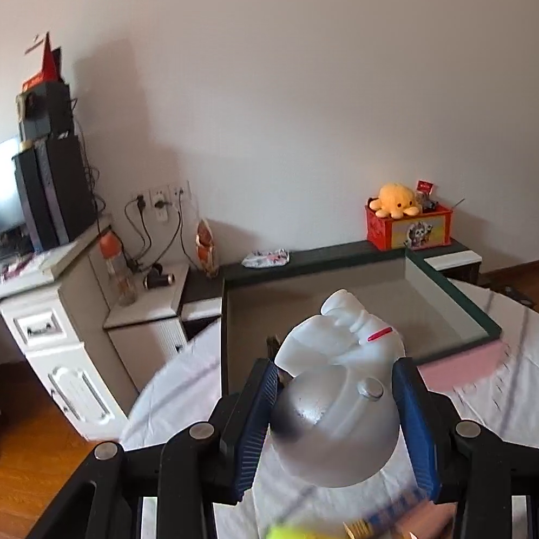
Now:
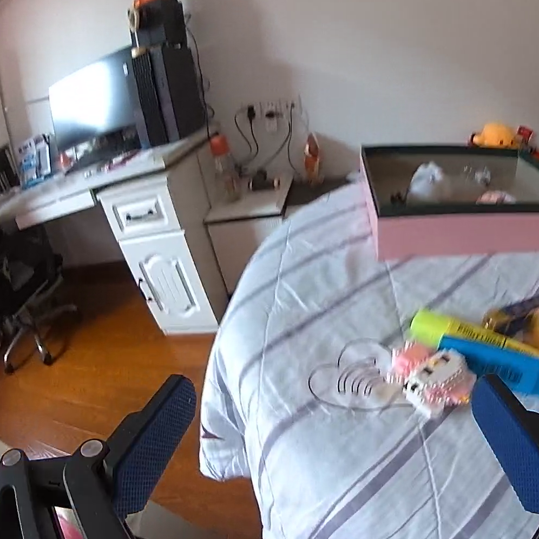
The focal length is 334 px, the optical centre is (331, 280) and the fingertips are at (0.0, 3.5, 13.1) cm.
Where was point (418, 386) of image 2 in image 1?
out of view
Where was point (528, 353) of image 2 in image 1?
out of view
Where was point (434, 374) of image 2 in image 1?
out of view
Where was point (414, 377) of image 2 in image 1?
out of view
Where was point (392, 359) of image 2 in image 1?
out of view
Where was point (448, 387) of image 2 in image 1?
out of view
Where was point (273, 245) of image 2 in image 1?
[135, 425]
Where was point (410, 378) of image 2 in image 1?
out of view
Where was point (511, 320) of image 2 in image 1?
[374, 530]
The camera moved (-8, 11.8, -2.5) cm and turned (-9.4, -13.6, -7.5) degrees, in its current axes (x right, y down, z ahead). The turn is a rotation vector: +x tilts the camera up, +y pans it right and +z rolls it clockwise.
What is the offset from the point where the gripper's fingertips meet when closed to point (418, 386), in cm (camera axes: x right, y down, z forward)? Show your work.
In image 1: out of view, so can't triangulate
Depth ≈ 18.3 cm
Right of the camera ≈ 5.1 cm
Down from the camera ≈ 6.1 cm
Offset = (right, down, depth) − fingertips = (5.1, 6.1, 18.3) − (0.0, 3.5, 13.1) = (5.1, 2.6, 5.2) cm
Between the fingers? no
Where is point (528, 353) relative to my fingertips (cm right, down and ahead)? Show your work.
In image 1: out of view, so can't triangulate
Depth ≈ 20.2 cm
Right of the camera ≈ 13.9 cm
Down from the camera ≈ 5.1 cm
Offset = (right, down, depth) − fingertips = (13.9, 5.1, 20.2) − (0.0, 3.5, 13.1) = (13.9, 1.6, 7.1) cm
Between the fingers? no
